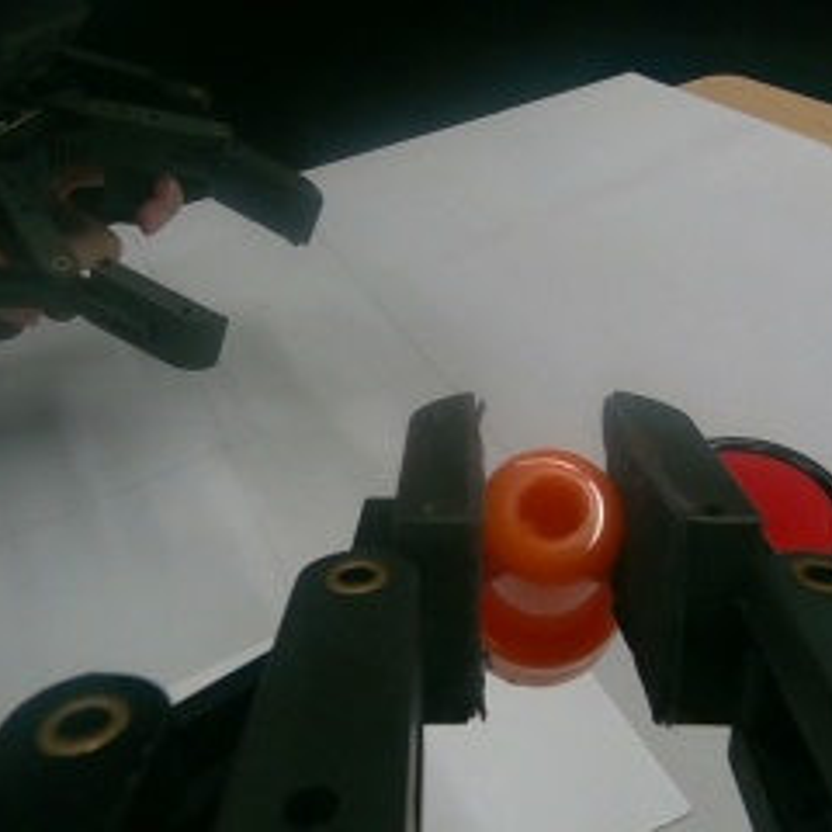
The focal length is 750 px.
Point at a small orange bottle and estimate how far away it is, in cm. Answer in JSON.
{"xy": [552, 500], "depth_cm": 9.2}
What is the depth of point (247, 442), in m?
0.31
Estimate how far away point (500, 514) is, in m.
0.09
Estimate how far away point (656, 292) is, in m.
0.35
